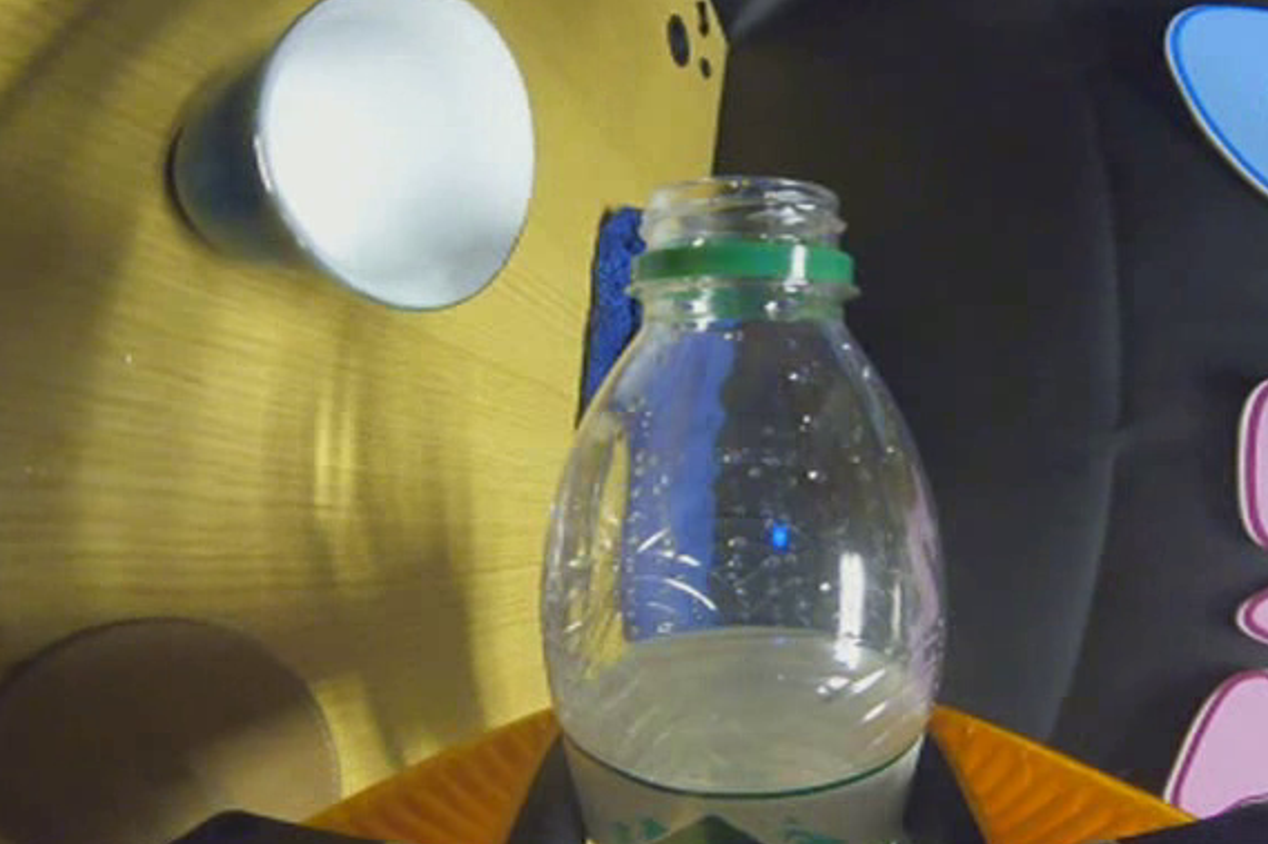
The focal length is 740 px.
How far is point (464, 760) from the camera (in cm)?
11.7
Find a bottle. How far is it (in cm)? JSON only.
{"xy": [747, 533], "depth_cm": 9.9}
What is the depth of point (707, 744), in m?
0.10
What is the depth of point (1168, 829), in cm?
7.8
